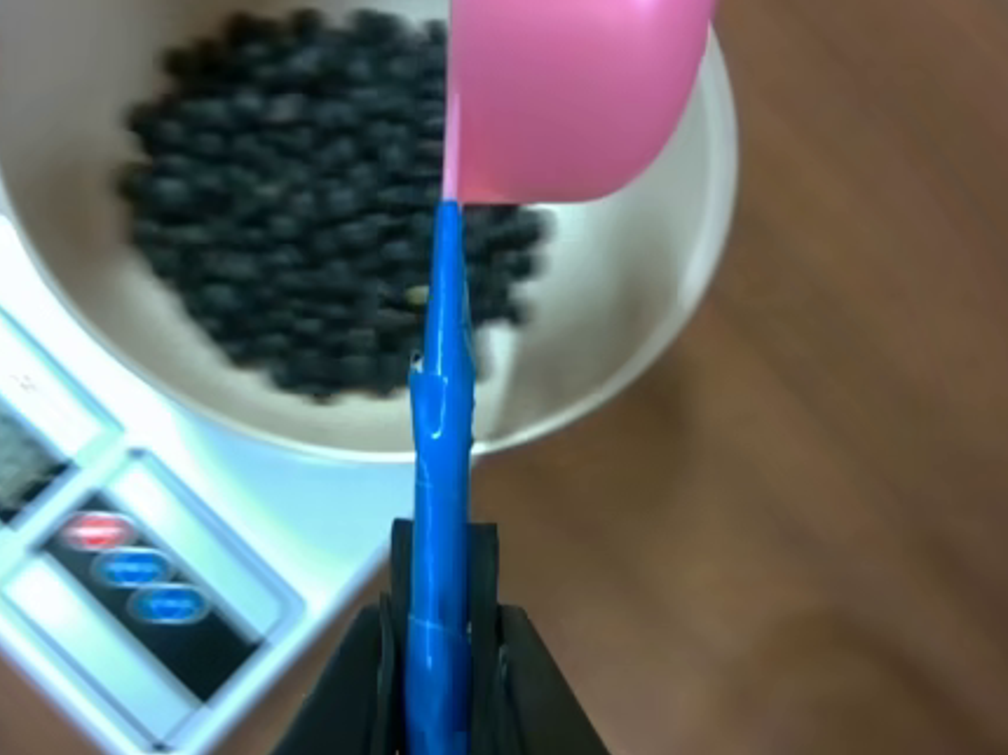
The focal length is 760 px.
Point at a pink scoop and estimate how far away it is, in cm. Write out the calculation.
Position in the image: (580, 15)
Endpoints: (451, 72), (697, 72)
Apparent size = 697 - 451 = 246 px
Actual size ≈ 3.7 cm
Depth = focal length * actual size / apparent size = 760 * 3.7 / 246 = 11.4 cm
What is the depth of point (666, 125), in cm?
11.8
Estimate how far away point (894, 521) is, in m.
0.292
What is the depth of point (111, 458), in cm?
21.4
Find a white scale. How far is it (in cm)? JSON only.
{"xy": [148, 549], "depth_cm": 21.2}
